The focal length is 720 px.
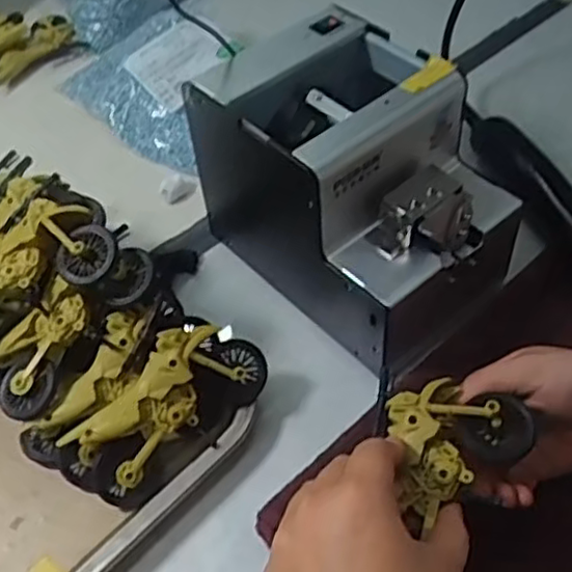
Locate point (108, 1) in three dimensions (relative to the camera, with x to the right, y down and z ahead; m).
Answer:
(-0.171, -0.275, 0.697)

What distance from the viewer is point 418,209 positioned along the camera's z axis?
41.0 cm

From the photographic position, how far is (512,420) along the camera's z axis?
14.19 inches

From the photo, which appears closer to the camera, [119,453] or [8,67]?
[119,453]

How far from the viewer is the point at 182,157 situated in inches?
23.36

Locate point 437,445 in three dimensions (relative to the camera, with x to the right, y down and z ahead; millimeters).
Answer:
(74, 78, 351)

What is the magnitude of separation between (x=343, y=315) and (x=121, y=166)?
23.8 centimetres

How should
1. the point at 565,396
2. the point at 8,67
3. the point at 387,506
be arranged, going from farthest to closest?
the point at 8,67 > the point at 565,396 > the point at 387,506

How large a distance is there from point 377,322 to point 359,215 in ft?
0.205

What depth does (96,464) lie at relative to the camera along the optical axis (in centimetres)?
41.5

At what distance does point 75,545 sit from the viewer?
40.5cm

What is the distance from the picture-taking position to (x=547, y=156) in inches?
23.16

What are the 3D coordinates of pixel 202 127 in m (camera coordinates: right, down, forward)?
(-0.052, -0.099, 0.449)

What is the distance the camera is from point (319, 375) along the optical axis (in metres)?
0.462

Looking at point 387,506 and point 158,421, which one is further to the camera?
point 158,421

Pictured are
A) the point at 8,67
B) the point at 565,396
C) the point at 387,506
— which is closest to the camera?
the point at 387,506

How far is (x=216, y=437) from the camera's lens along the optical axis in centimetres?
43.2

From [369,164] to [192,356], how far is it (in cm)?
14.8

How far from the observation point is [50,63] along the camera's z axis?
0.708 meters

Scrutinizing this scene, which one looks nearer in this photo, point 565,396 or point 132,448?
point 565,396

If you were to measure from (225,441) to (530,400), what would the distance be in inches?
6.75

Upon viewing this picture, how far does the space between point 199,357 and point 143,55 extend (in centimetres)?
33.3

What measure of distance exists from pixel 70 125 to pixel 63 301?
27.8cm
